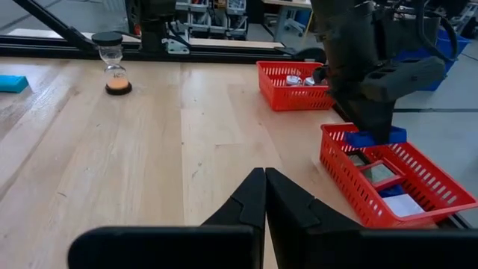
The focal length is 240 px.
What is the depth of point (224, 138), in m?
0.381
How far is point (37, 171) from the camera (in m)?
0.290
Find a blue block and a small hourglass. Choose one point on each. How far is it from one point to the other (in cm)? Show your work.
Blue block: pixel (13, 83), depth ~ 40.5 cm
Small hourglass: pixel (108, 39), depth ~ 38.9 cm
Difference in the image plane ~ 18.2 cm
Depth difference = 40.5 - 38.9 = 1.6 cm
Straight-line distance = sqrt(difference in the image plane**2 + depth difference**2) = sqrt(18.2**2 + 1.6**2) = 18.3 cm
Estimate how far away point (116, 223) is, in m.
0.251
